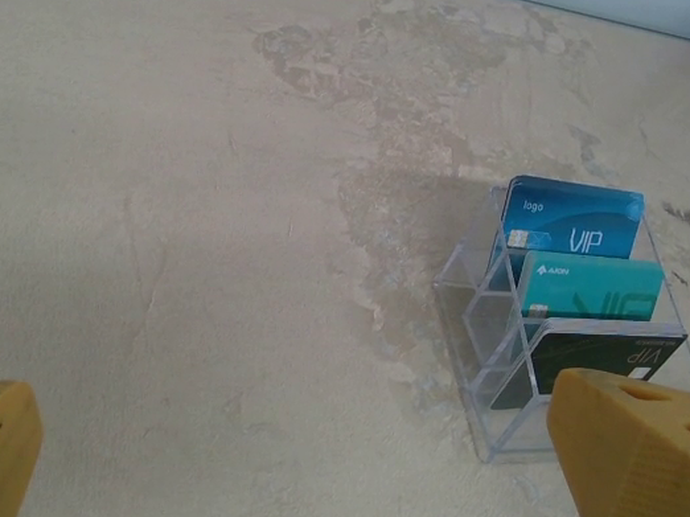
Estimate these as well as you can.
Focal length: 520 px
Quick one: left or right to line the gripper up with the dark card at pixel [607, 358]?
Right
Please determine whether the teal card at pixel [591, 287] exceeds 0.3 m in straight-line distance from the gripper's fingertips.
No
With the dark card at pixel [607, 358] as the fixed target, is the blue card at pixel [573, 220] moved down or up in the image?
Down
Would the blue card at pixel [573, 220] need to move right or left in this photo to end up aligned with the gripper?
Left
